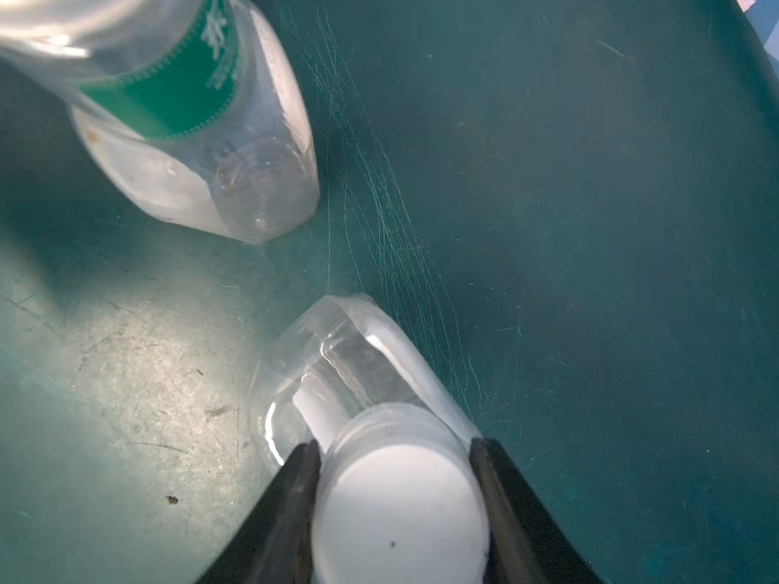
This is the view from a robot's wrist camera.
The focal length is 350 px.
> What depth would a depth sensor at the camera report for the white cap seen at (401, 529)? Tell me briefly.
It's 7.2 centimeters away.
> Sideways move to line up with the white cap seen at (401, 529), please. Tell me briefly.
0.3 centimeters right or so.
